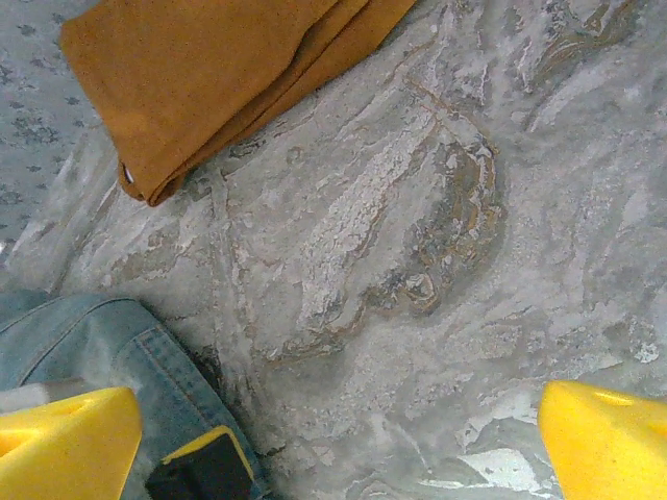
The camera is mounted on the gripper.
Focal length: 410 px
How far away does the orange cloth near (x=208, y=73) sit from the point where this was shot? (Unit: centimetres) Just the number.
30.8
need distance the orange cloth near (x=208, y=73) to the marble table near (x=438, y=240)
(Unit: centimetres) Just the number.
21.6
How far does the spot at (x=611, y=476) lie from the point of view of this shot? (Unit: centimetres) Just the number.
7.2
